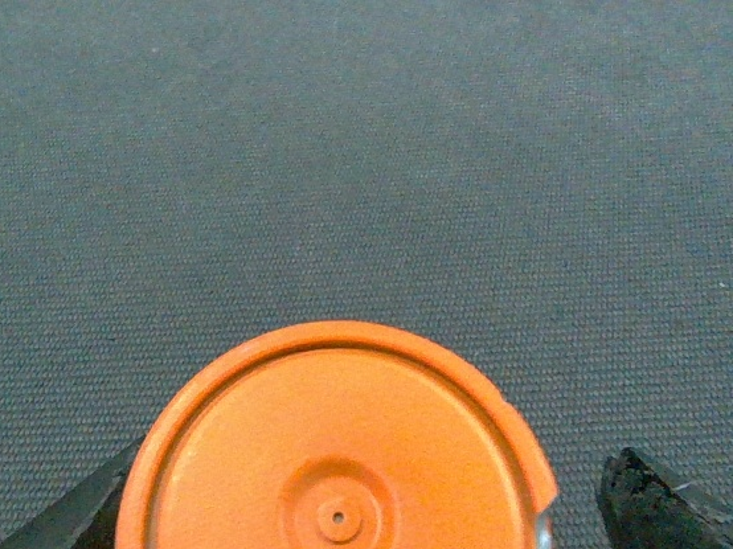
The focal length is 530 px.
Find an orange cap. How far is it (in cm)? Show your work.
Position in the image: (340, 482)
Edges: (129, 478), (553, 478)
Size in the image = 553 − 129 = 424 px
True size ≈ 5.6 cm
Depth = focal length × true size ÷ size in the image = 530 × 5.6 ÷ 424 = 7.0 cm
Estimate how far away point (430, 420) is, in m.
0.073
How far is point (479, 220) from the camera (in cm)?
18.3
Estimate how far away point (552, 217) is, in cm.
18.3
